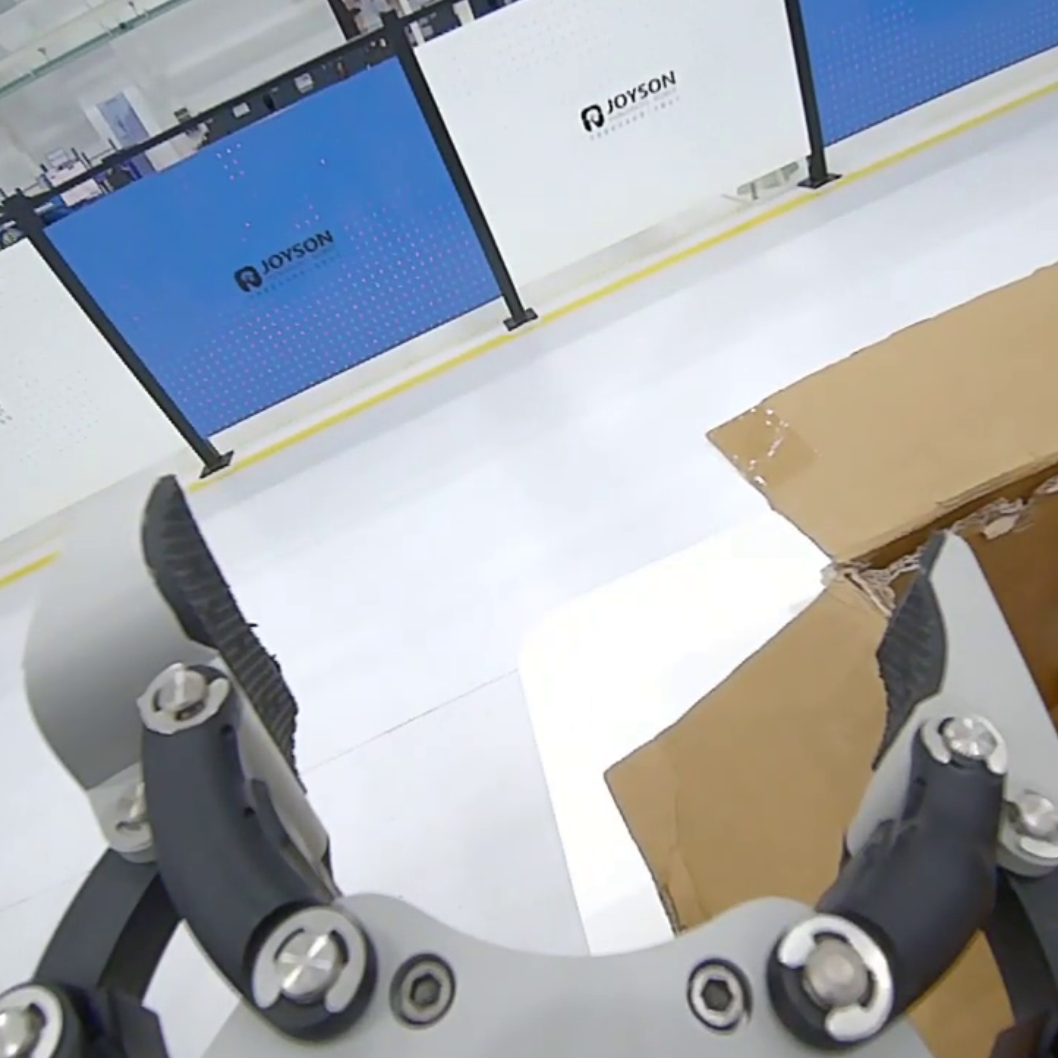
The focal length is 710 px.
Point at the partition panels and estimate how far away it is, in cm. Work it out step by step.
Pixel: (620, 97)
Endpoints: (463, 169), (788, 25)
Apparent span = sqrt((788 - 463)^2 + (169 - 25)^2) = 355 px
Actual span: about 135.9 cm
Depth = focal length * actual span / apparent span = 710 * 135.9 / 355 = 271.8 cm
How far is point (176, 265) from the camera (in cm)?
253.2
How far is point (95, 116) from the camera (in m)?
7.572
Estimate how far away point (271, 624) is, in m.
1.880
